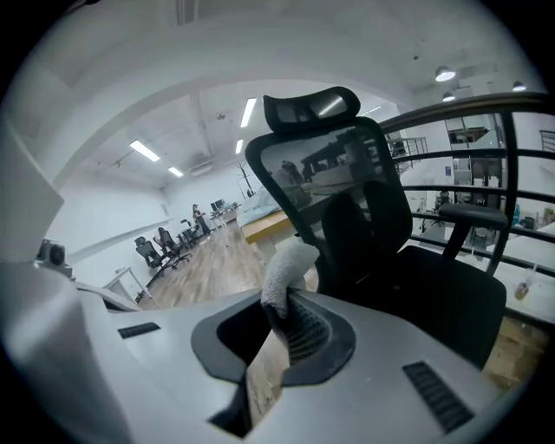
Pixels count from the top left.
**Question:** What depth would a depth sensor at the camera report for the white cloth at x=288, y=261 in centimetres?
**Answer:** 10.8 cm

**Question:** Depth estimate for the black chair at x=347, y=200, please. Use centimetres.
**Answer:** 34.9 cm

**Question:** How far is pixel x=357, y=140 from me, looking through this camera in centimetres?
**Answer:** 36.9 cm

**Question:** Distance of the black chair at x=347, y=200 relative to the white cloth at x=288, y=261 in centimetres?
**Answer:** 32.3 cm

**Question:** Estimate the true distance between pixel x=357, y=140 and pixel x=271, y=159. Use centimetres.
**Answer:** 31.3 cm

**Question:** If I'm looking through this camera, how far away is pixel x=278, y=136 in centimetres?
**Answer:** 34.4 cm

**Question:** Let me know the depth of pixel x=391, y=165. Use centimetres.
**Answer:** 37.3 cm

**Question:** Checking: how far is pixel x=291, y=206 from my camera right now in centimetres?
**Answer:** 33.7 cm

